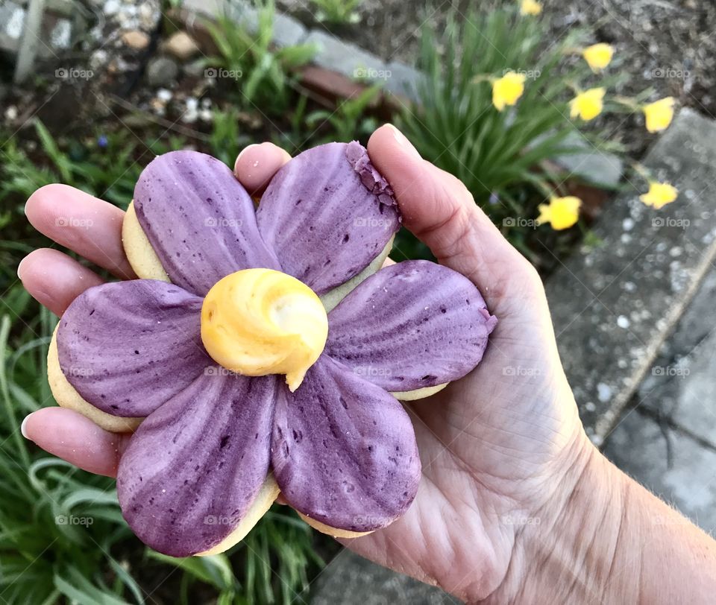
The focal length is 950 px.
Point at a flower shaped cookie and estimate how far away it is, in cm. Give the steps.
Location: (265, 351)
Endpoints: (119, 485), (399, 224)
Apparent span = sqrt((399 - 119)**2 + (485 - 224)**2) = 383 px
Actual span ~ 10.1 cm
Depth = focal length * actual span / apparent span = 950 * 10.1 / 383 = 25.1 cm
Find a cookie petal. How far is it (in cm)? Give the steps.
Location: (198, 463)
Endpoints: (147, 544), (253, 378)
Apparent span = sqrt((253 - 147)**2 + (544 - 378)**2) = 197 px
Actual span ~ 5.0 cm
Depth = focal length * actual span / apparent span = 950 * 5.0 / 197 = 24.1 cm
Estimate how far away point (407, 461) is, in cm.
24.9
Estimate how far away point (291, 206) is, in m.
0.265
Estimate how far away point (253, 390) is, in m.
0.248
